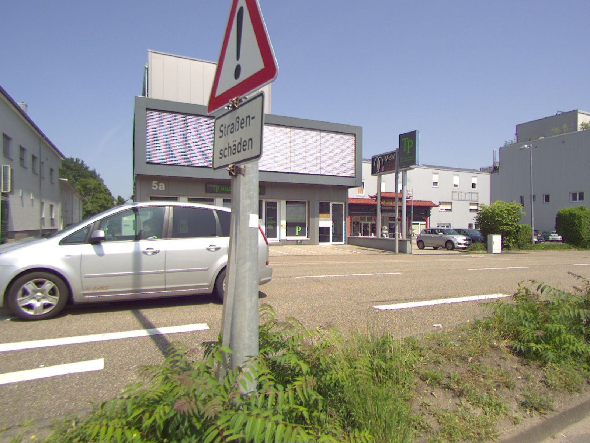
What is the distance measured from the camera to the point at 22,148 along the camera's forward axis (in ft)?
82.4

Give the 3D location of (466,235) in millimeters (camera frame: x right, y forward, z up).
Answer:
(11180, 23713, -861)

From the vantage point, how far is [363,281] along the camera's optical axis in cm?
820

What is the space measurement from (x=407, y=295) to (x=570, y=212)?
86.2 ft

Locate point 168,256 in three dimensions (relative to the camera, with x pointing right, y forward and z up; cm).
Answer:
(-186, 535, -49)

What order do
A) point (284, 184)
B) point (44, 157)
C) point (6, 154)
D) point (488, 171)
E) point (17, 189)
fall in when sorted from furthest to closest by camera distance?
1. point (488, 171)
2. point (44, 157)
3. point (17, 189)
4. point (6, 154)
5. point (284, 184)

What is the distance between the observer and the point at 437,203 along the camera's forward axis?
47.7m

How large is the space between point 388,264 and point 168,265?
864cm

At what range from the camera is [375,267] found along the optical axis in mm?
11209

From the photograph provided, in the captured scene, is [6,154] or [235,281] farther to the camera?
[6,154]

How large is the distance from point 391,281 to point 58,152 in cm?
3987

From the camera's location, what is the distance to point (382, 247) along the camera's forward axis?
67.1 feet

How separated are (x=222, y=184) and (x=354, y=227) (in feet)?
78.0

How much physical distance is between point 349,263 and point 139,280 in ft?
26.4

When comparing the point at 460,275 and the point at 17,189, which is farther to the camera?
the point at 17,189

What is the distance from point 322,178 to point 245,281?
16914 millimetres

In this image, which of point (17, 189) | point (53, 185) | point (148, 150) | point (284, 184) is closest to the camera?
point (284, 184)

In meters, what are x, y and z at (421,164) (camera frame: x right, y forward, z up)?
(16.03, 46.09, 6.91)

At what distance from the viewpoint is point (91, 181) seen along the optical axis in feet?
248

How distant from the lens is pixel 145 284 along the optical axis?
5192 millimetres

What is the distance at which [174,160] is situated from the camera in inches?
741

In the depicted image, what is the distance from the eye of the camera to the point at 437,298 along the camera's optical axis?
6341 mm

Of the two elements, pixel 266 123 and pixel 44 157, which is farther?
pixel 44 157
